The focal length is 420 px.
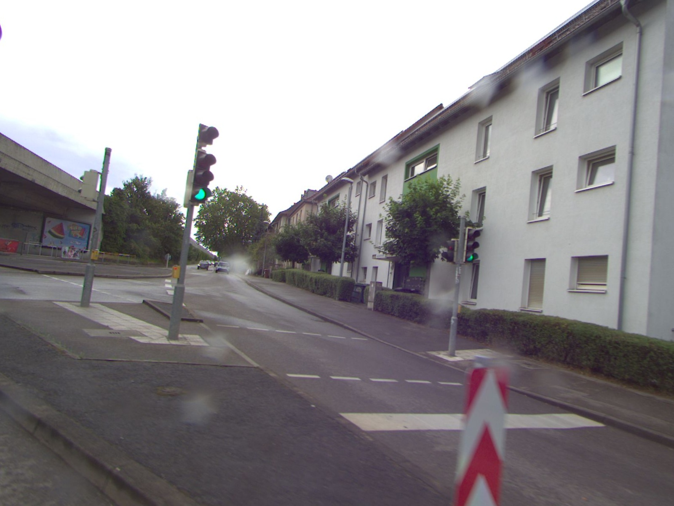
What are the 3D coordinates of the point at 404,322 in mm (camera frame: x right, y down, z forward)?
(2454, 2432, 14905)

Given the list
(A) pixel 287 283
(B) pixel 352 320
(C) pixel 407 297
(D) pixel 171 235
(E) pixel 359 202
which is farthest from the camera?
(D) pixel 171 235

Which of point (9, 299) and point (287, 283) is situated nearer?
point (9, 299)

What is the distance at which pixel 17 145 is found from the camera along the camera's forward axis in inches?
1044

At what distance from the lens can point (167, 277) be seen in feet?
72.7

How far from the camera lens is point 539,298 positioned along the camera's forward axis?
1242 centimetres

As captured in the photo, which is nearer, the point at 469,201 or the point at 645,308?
the point at 645,308

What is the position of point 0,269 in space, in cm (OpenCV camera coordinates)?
(-1153, 55, 1514)

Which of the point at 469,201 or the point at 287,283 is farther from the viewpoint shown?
the point at 287,283

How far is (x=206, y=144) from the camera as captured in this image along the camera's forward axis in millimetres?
7061

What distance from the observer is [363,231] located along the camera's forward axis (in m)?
28.1

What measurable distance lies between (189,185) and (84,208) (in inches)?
1610

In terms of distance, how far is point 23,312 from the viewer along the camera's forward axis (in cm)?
771

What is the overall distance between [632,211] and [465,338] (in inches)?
221

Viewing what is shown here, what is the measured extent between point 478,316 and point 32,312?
1057 centimetres

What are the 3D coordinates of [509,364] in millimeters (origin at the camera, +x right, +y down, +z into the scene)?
(4125, 2561, 9614)

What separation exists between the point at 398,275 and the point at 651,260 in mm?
14065

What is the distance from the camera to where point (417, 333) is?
12.8 metres

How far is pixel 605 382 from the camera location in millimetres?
8590

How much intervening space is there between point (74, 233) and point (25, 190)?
8997 millimetres

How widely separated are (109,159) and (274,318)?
571cm

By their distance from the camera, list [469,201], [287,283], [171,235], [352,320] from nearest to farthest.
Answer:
[352,320]
[469,201]
[287,283]
[171,235]

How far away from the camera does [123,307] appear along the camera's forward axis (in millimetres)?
9921
